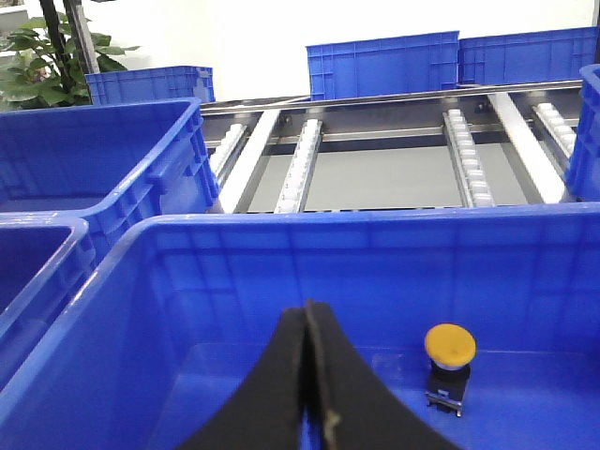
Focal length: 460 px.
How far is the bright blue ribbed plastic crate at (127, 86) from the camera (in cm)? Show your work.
Physical span ~ 48.3 cm
Edges: (89, 86), (212, 83)
Span in the image = sqrt((212 - 89)**2 + (86 - 83)**2) = 123 px
Distance from the camera = focal length * physical span / span in the image = 460 * 48.3 / 123 = 180.6 cm
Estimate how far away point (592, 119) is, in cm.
57.8
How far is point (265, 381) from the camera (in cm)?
8.0
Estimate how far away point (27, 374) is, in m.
0.29
